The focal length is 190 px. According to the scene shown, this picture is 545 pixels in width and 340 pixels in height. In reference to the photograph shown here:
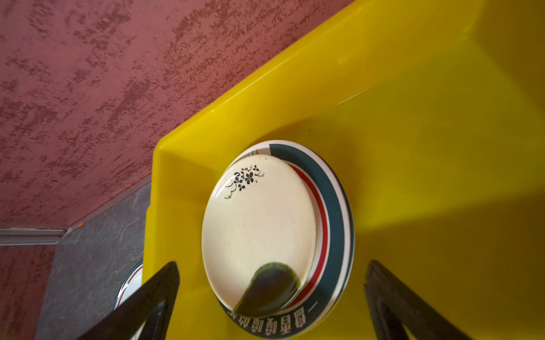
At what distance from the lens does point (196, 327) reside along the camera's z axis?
0.647 feet

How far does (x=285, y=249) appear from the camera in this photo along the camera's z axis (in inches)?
7.43

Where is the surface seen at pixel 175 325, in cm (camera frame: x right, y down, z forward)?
(-9.0, 14.4, 18.2)

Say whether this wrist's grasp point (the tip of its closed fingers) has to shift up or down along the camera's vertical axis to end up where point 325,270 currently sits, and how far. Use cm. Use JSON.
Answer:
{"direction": "down", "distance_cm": 3.2}

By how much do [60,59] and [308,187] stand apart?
0.301m

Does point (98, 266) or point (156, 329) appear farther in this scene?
point (98, 266)

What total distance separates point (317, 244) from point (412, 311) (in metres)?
0.110

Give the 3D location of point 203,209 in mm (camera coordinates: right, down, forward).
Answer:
(-90, 57, 263)

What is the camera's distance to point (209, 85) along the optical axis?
0.938ft

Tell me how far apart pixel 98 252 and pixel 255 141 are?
48.4cm

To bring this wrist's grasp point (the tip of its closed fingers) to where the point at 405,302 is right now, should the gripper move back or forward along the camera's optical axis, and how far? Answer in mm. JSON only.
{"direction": "back", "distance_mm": 27}

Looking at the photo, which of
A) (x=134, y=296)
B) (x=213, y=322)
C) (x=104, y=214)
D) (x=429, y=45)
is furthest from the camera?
(x=104, y=214)

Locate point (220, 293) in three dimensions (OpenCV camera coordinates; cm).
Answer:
(-5.0, 12.6, 19.9)

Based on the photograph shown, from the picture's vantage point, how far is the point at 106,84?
0.246 m

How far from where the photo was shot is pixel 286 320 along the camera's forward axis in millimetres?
164

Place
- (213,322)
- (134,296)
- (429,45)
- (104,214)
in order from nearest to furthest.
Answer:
1. (134,296)
2. (429,45)
3. (213,322)
4. (104,214)

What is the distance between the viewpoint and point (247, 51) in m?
0.254

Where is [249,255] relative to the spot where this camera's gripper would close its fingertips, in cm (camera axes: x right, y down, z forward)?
(-2.0, 4.3, 11.5)

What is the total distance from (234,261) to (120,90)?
0.259 meters

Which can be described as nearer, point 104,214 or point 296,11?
point 296,11

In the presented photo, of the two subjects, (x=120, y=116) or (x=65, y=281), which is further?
(x=65, y=281)

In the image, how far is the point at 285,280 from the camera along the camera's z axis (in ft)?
0.583

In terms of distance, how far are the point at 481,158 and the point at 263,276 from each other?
21.4 centimetres

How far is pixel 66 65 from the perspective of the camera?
0.710 ft

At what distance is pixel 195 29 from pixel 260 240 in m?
0.235

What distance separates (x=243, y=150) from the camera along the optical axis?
0.280m

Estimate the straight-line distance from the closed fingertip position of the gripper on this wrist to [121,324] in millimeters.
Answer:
57
